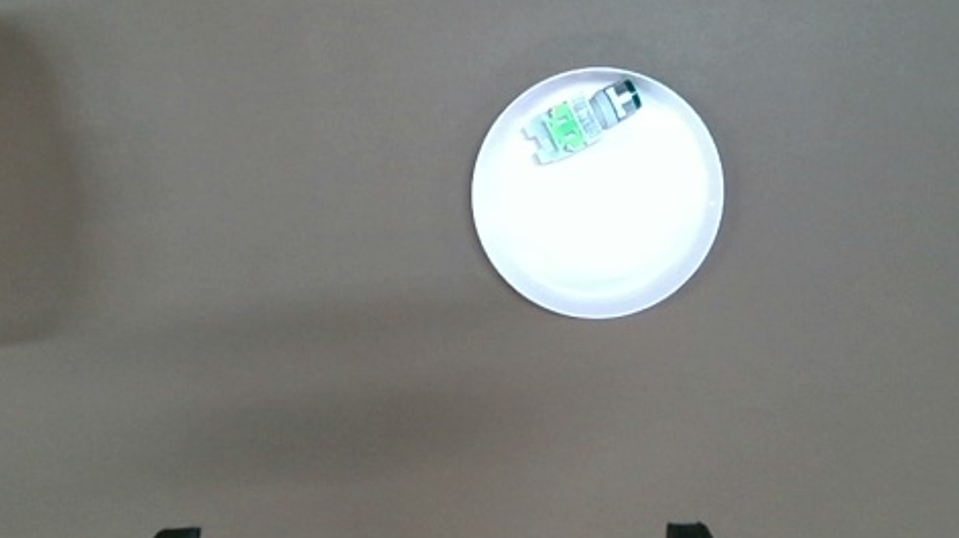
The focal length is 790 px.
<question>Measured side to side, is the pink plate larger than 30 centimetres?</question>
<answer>No.</answer>
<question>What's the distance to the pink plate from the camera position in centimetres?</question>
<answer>About 59.7 centimetres.</answer>
